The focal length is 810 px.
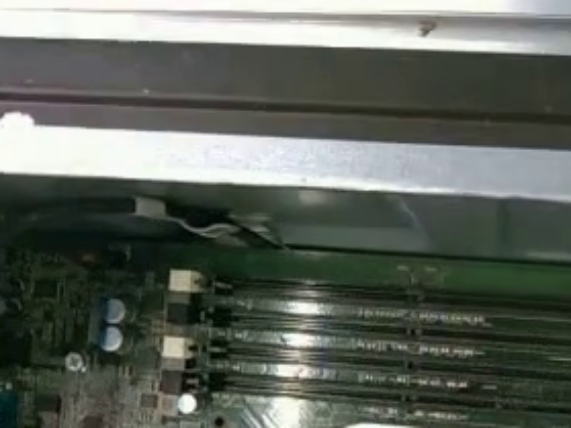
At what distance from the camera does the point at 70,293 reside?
28.4 centimetres

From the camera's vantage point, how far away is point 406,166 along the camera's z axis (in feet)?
0.349

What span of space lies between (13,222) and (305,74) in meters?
0.161

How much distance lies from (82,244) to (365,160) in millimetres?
184

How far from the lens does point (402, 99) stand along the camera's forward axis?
0.351 ft

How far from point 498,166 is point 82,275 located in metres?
0.206

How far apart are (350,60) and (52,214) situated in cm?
14.5

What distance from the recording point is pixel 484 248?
22.6 cm

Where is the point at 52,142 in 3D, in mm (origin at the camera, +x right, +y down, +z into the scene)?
(-31, -9, 121)

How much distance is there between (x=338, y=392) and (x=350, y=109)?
160mm

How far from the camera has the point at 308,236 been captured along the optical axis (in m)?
0.246

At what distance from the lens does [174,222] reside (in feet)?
0.810

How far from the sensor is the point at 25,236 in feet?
0.913

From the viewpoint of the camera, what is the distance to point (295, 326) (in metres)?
0.260

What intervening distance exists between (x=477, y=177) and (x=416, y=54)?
1.8 centimetres

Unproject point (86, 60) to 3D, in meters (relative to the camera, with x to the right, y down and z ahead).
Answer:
(-0.026, -0.021, 0.121)

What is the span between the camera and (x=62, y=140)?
120 mm

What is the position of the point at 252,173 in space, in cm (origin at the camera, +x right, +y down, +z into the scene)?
(-0.4, -0.5, 11.2)
